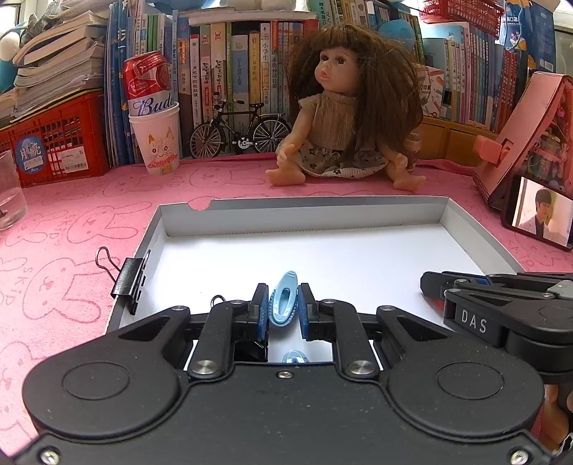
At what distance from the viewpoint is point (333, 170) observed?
0.352 m

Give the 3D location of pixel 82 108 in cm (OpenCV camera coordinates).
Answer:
(-33.0, -19.0, 30.9)

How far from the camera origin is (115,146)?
38.3cm

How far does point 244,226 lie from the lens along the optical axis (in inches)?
9.38

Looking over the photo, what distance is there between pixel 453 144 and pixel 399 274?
0.387 m

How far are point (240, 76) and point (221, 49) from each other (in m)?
0.060

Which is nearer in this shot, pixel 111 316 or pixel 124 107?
pixel 111 316

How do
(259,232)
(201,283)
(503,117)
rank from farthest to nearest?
(503,117)
(259,232)
(201,283)

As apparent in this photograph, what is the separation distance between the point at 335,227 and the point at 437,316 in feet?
0.416

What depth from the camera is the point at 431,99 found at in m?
0.404

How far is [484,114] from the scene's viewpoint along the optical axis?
17.69 inches

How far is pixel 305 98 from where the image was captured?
363mm

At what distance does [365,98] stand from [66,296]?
39.0 centimetres

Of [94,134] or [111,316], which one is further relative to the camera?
[94,134]

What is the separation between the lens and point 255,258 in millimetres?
216

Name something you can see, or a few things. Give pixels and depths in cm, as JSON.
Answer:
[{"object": "white tray", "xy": [476, 229], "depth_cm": 22.0}, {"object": "blue clip", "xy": [283, 304], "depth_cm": 15.7}, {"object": "black binder clip", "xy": [131, 282], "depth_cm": 14.1}]

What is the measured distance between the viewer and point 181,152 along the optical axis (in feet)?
1.378

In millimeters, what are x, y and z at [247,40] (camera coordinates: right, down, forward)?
(-63, -309, 366)
